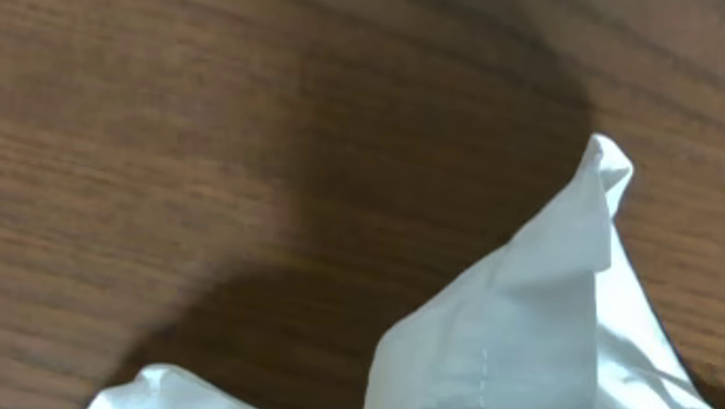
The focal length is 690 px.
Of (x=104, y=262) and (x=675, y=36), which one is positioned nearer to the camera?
(x=104, y=262)

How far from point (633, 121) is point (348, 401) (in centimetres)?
13.1

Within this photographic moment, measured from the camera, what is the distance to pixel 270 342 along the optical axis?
0.693 ft

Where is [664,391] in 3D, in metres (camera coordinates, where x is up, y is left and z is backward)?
(-0.060, -0.097, -0.212)

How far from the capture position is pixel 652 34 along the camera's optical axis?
0.233m

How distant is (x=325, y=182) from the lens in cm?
21.9

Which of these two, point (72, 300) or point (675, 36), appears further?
point (675, 36)

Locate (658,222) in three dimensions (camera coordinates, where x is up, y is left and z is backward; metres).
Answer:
(-0.006, -0.099, -0.225)

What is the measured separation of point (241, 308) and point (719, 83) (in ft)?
0.578

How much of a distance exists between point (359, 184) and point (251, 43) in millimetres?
56

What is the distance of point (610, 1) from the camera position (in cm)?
23.3

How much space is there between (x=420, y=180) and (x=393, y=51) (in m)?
0.042

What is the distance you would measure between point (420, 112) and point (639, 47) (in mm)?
78

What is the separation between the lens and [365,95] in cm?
22.3

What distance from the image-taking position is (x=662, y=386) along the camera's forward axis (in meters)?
0.212

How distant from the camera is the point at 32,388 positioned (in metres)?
0.205

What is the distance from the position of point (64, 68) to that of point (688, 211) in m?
0.206

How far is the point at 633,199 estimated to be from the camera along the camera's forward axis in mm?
225

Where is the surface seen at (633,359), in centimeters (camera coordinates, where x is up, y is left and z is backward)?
(-5.0, -8.7, -21.3)

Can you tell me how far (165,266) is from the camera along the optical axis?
0.697 ft
